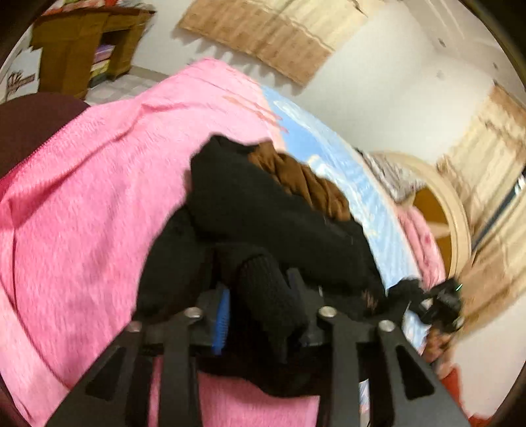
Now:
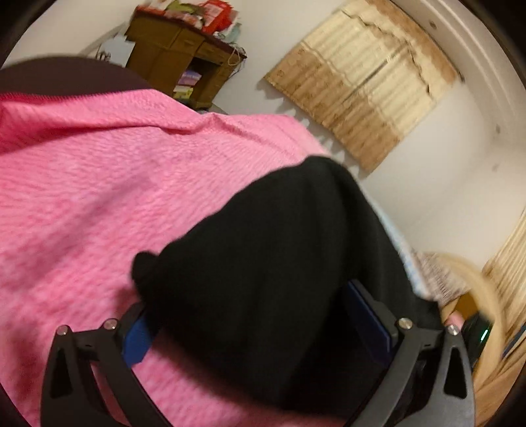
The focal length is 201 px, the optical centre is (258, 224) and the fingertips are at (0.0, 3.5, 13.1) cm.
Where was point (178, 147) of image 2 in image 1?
[128, 148]
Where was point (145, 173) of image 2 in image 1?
[120, 180]
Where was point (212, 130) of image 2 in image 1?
[144, 116]
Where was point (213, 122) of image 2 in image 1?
[143, 110]
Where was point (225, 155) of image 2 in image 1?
[162, 136]
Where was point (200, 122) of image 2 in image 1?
[134, 118]
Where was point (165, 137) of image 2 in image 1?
[118, 146]
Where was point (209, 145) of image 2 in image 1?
[148, 133]
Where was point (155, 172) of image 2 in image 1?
[125, 175]
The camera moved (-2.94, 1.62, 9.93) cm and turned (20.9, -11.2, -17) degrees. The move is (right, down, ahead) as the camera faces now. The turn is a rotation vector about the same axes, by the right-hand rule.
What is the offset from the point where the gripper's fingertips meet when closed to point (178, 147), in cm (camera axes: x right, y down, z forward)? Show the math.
Same point in image 1: (128, 148)
Lens distortion: too large to triangulate
Depth by eye ≈ 18.7 cm
Right of the camera ≈ -8.4 cm
Down from the camera ≈ -8.0 cm
Offset = (right, down, depth) - fingertips = (-8.4, -8.0, 18.7) - (0.0, 3.5, 13.1) = (-8.4, -11.5, 5.6) cm
Between the fingers? no
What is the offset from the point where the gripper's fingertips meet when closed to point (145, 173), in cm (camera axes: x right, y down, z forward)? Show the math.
Same point in image 1: (120, 180)
Lens distortion: too large to triangulate
Depth by eye ≈ 13.6 cm
Right of the camera ≈ -8.9 cm
Down from the camera ≈ -4.0 cm
Offset = (right, down, depth) - fingertips = (-8.9, -4.0, 13.6) - (0.0, 3.5, 13.1) = (-8.9, -7.5, 0.5) cm
Between the fingers? no
